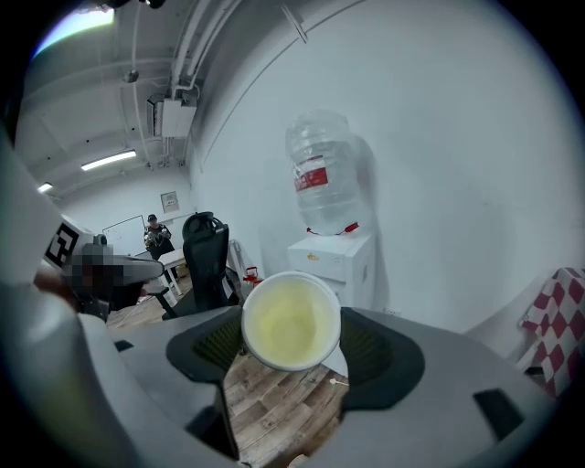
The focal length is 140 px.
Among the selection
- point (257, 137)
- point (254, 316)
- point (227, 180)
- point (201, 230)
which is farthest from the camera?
point (227, 180)

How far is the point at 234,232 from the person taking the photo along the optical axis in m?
1.661

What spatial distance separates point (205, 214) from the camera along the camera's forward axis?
0.767m

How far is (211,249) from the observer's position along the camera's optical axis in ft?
2.607

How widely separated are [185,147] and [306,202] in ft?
11.668

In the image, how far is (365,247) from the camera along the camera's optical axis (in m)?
0.447

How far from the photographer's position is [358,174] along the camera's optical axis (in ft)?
1.769

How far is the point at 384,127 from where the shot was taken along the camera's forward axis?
1.314 feet

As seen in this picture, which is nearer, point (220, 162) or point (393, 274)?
point (393, 274)

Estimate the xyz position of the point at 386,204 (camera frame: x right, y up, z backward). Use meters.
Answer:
(0.383, 0.131, -0.497)

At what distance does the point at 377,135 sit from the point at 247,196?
1.102 metres

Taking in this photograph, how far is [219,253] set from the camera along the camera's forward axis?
0.916m

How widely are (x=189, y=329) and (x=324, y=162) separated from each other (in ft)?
1.607

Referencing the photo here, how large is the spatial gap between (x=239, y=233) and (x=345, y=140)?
4.771ft

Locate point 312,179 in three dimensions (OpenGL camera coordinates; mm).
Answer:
(66, 193, -449)

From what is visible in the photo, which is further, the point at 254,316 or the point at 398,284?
the point at 398,284

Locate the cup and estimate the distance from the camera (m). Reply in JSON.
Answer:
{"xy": [290, 320], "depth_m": 0.092}

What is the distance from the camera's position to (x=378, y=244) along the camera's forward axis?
561 millimetres
